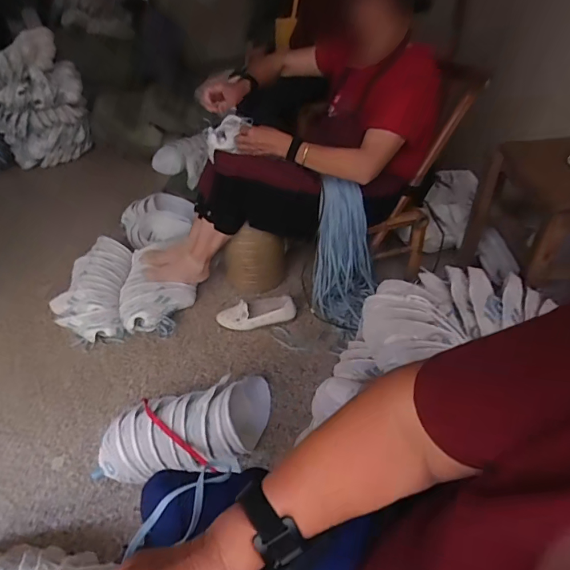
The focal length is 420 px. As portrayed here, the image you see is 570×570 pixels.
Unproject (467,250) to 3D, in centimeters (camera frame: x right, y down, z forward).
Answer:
(56.4, -10.2, 135.9)

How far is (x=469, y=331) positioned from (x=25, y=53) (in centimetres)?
248.4

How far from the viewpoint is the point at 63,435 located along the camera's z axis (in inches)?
39.12

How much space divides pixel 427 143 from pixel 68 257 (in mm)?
1302

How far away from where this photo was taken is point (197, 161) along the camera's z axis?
6.414 ft

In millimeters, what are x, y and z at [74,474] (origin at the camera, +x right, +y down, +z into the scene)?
(-489, 440, 913)

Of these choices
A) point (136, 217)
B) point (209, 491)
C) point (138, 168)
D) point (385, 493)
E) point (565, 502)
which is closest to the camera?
point (565, 502)

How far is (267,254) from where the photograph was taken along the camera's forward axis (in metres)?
1.262

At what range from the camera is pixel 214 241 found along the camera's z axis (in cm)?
125.6

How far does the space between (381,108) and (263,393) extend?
0.764 m

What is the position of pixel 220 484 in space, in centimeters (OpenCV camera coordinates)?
(-7.5, 23.1, 46.6)

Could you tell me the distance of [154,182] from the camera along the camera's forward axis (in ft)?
6.895

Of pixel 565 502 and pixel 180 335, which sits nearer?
pixel 565 502

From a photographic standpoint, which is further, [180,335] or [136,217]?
[136,217]

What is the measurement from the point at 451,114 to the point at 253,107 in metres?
0.985

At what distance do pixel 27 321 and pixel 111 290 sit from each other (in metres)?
0.332

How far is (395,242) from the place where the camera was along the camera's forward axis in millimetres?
1410

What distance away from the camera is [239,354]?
118.7 cm

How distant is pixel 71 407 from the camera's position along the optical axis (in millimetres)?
1059

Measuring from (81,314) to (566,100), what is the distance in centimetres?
131.1

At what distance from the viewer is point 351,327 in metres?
1.216

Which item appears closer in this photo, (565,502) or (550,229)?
(565,502)

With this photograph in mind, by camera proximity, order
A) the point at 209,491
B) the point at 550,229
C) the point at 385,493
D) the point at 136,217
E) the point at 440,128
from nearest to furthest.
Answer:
1. the point at 385,493
2. the point at 209,491
3. the point at 550,229
4. the point at 440,128
5. the point at 136,217
